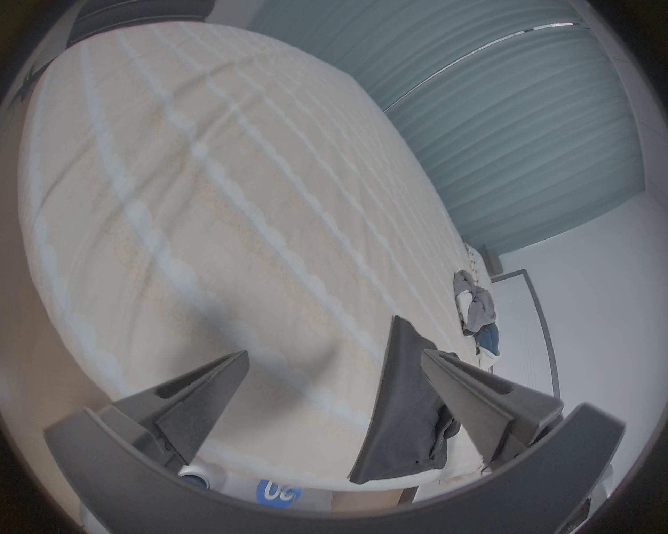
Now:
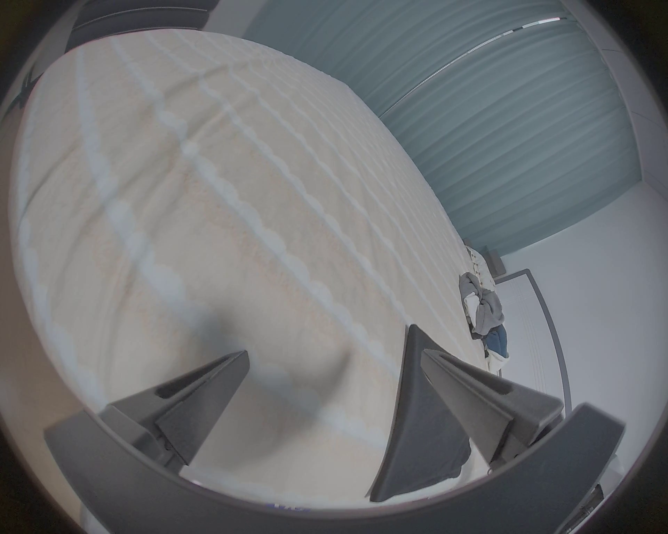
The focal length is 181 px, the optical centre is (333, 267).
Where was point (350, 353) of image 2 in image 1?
[340, 341]
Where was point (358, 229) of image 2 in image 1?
[354, 227]
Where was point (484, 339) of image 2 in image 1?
[476, 336]
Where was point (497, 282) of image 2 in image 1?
[493, 280]
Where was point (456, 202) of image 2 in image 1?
[457, 199]
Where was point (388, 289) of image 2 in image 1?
[379, 284]
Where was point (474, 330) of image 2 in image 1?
[465, 326]
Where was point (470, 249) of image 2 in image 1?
[468, 247]
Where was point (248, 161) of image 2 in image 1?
[252, 162]
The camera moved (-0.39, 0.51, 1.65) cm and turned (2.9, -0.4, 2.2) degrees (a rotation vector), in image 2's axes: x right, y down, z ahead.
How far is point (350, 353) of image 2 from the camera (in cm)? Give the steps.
Match in image 1: (340, 341)
Lens distortion: small
With the camera's turn undone = (340, 341) rotated by (-2.9, 0.4, -2.2) degrees = (345, 352)
Disparity in x = 345 - 350 = -5 px, too small to triangulate
Estimated depth ~ 14.6 cm
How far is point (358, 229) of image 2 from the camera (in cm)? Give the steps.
Match in image 1: (354, 227)
Lens distortion: small
With the camera's turn undone = (354, 227) rotated by (-2.9, 0.4, -2.2) degrees = (354, 236)
Disparity in y = 236 - 229 = 7 px, too small to triangulate
Estimated depth ~ 22.5 cm
